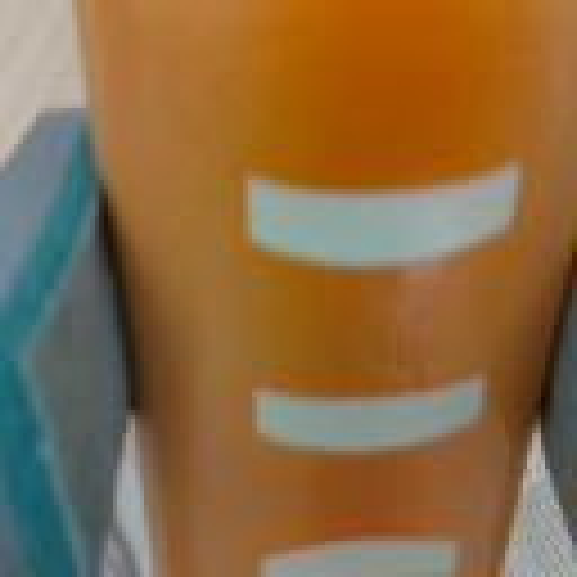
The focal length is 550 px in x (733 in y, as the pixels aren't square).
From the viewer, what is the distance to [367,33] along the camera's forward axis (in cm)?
4.6

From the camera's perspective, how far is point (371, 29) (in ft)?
0.15

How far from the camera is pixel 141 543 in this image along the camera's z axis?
0.554ft

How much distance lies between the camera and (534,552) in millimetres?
166

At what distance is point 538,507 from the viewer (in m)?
0.16

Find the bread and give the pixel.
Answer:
(340, 137)
